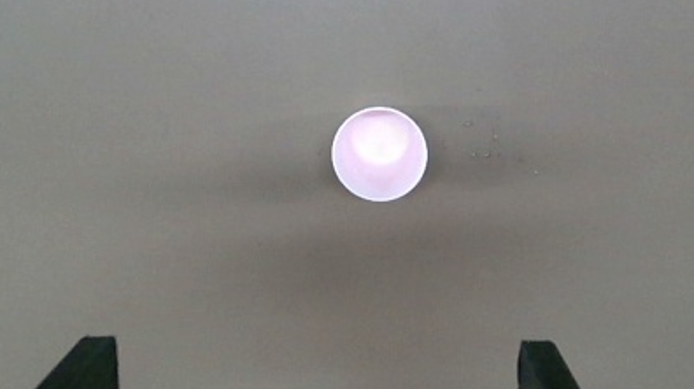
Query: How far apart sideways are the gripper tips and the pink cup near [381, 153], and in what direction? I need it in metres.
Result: 0.024 m to the right
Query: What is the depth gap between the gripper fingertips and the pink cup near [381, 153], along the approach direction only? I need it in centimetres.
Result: Approximately 43.1 cm
